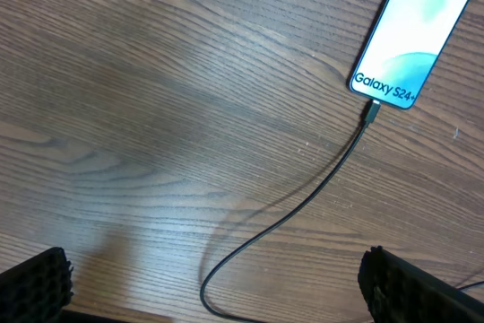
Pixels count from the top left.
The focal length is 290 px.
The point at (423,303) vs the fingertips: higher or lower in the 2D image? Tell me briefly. In the 2D image, the point at (423,303) appears lower than the fingertips.
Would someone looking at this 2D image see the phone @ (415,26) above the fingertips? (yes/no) Yes.
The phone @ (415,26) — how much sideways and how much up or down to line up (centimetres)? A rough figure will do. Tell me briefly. Jog 19 cm to the right and 7 cm up.
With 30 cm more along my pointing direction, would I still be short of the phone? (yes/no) No
